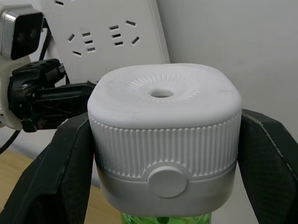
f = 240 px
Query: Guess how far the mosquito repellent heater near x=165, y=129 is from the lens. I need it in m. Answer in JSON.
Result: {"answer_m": 0.07}
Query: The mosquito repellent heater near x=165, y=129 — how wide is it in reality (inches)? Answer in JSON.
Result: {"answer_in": 2}
